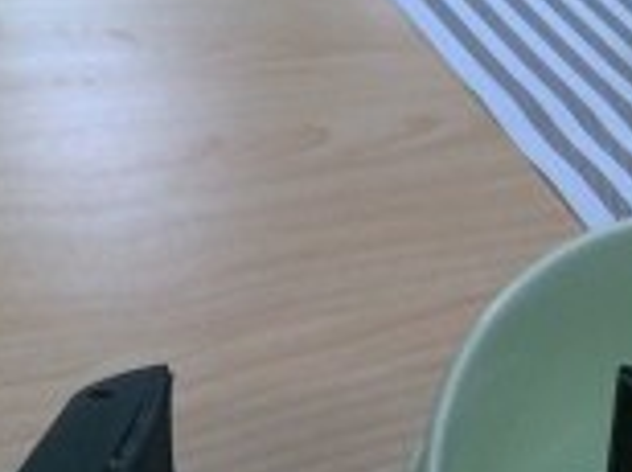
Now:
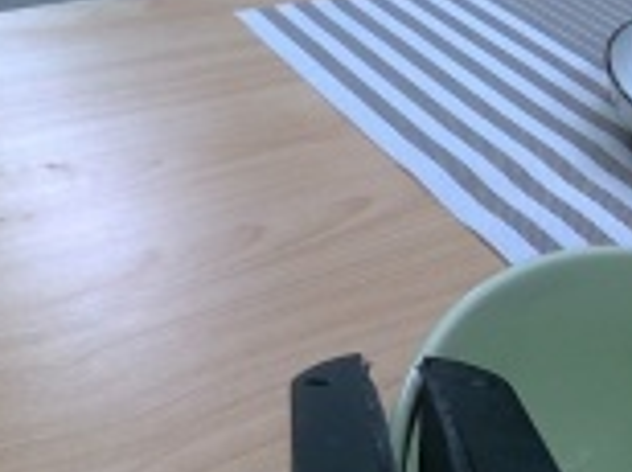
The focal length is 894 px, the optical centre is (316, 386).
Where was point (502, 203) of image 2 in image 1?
[570, 145]
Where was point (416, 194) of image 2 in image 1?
[484, 123]
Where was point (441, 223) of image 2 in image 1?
[506, 156]
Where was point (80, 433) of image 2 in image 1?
[127, 310]
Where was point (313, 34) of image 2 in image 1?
out of view
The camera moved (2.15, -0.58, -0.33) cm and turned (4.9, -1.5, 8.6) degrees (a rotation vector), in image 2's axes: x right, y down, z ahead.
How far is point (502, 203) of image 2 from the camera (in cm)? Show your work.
In image 1: (570, 145)
Lens distortion: small
Without the rotation = (570, 145) rotated by (-4.9, 1.5, -8.6) degrees = (557, 187)
Parallax in x = 557 - 502 = 55 px
Pixels from centre = 557 - 316 = 241 px
Depth = (focal length * move right - pixels from centre * move ahead) / parallax = (894 * 2.15 - 241 * (-0.33)) / 55 = (1922.1 - (-79.53)) / 55 = 2001.63 / 55 = 36.4 cm
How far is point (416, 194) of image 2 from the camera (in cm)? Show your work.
In image 1: (484, 123)
Lens distortion: small
Without the rotation = (484, 123) rotated by (-4.9, 1.5, -8.6) degrees = (469, 180)
Parallax in x = 469 - 416 = 53 px
Pixels from centre = 469 - 316 = 153 px
Depth = (focal length * move right - pixels from centre * move ahead) / parallax = (894 * 2.15 - 153 * (-0.33)) / 53 = (1922.1 - (-50.49)) / 53 = 1972.59 / 53 = 37.2 cm
